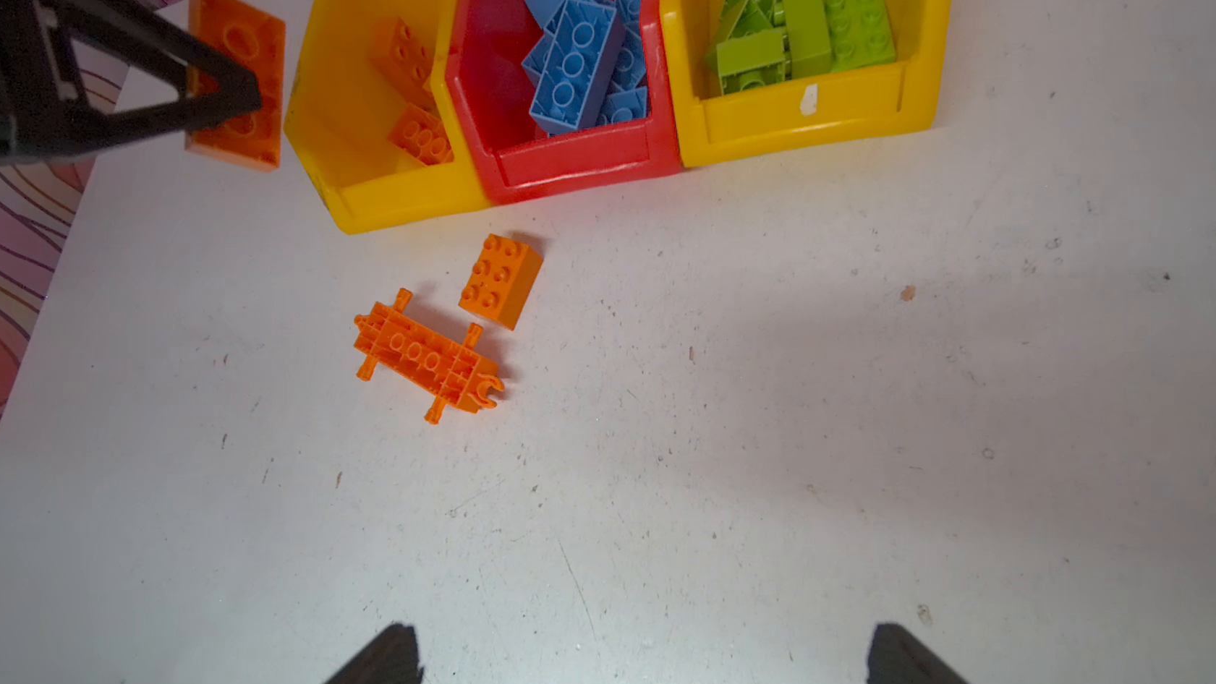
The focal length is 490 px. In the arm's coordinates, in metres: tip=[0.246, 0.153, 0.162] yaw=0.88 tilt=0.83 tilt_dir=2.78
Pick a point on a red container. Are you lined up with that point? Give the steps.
Red container: pixel (527, 166)
Spot straight below the gripper: (736, 583)
Error right in the image ≈ -0.099 m
Error up in the image ≈ 0.213 m
Image right, in the arm's axes = (cos(yaw), sin(yaw)) = (cos(0.88), sin(0.88)) = (0.637, 0.771)
Image up, in the arm's axes = (-sin(yaw), cos(yaw)) = (-0.771, 0.637)
Move = error right × image right + error up × image up = -0.099 × (0.637, 0.771) + 0.213 × (-0.771, 0.637) = (-0.227, 0.059) m
Target = tip + move = (0.246, 0.153) + (-0.227, 0.059) = (0.019, 0.212) m
Length of the move = √((-0.227)² + 0.059²) = 0.235 m
Lined up (within 0.02 m)? 0.235 ≥ 0.02, so no
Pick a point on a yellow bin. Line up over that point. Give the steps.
Yellow bin: pixel (879, 100)
Spot straight below the gripper: (736, 583)
Error right in the image ≈ 0.085 m
Error up in the image ≈ 0.201 m
Image right, in the arm's axes = (cos(yaw), sin(yaw)) = (cos(0.88), sin(0.88)) = (0.637, 0.771)
Image up, in the arm's axes = (-sin(yaw), cos(yaw)) = (-0.771, 0.637)
Move = error right × image right + error up × image up = 0.085 × (0.637, 0.771) + 0.201 × (-0.771, 0.637) = (-0.101, 0.194) m
Target = tip + move = (0.246, 0.153) + (-0.101, 0.194) = (0.145, 0.347) m
Length of the move = √((-0.101)² + 0.194²) = 0.219 m
Lined up to begin with (within 0.02 m)? 0.219 ≥ 0.02, so no
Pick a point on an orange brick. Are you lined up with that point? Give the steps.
Orange brick: pixel (508, 265)
Spot straight below the gripper: (736, 583)
Error right in the image ≈ -0.123 m
Error up in the image ≈ 0.168 m
Image right, in the arm's axes = (cos(yaw), sin(yaw)) = (cos(0.88), sin(0.88)) = (0.637, 0.771)
Image up, in the arm's axes = (-sin(yaw), cos(yaw)) = (-0.771, 0.637)
Move = error right × image right + error up × image up = -0.123 × (0.637, 0.771) + 0.168 × (-0.771, 0.637) = (-0.208, 0.012) m
Target = tip + move = (0.246, 0.153) + (-0.208, 0.012) = (0.038, 0.165) m
Length of the move = √((-0.208)² + 0.012²) = 0.208 m
Lined up (within 0.02 m)? 0.208 ≥ 0.02, so no
